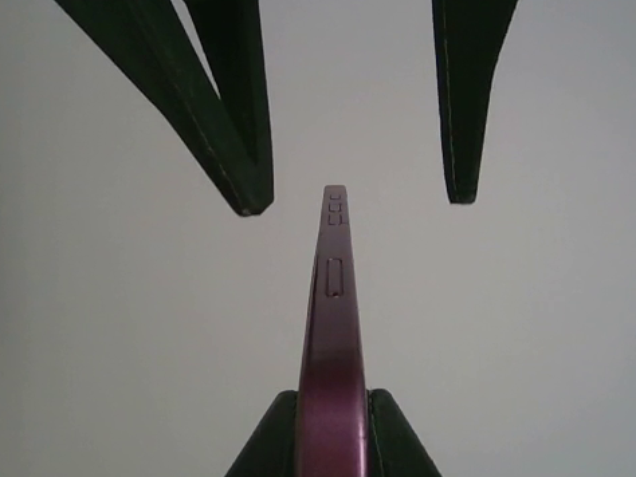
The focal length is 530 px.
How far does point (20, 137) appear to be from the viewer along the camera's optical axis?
0.540m

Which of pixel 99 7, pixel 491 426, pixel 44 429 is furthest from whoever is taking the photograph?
pixel 491 426

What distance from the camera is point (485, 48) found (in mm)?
93

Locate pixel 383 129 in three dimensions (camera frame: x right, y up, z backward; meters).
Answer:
(0.072, 0.120, -0.575)

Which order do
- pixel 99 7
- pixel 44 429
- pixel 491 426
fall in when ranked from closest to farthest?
1. pixel 99 7
2. pixel 44 429
3. pixel 491 426

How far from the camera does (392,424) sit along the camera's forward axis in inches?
3.00

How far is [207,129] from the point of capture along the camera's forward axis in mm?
122

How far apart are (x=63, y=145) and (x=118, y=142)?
5.5 centimetres

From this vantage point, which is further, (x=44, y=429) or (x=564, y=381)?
(x=564, y=381)

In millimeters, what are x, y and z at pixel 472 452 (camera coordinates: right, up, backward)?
(168, -232, -565)

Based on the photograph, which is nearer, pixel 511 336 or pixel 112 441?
pixel 112 441

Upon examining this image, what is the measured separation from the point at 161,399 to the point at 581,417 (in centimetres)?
45.9

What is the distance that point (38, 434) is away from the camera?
0.526 meters

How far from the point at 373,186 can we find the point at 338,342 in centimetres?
49.2

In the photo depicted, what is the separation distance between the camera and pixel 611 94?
60.6cm

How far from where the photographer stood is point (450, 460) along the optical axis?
0.562 m

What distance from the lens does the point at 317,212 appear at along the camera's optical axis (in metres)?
0.562

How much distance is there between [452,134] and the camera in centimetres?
10.6

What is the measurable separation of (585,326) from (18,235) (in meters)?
0.618

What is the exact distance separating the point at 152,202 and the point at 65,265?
108 mm

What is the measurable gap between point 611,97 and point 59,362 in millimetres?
676

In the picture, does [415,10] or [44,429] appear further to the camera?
[415,10]

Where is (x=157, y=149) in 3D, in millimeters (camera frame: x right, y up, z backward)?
(-167, 93, -552)
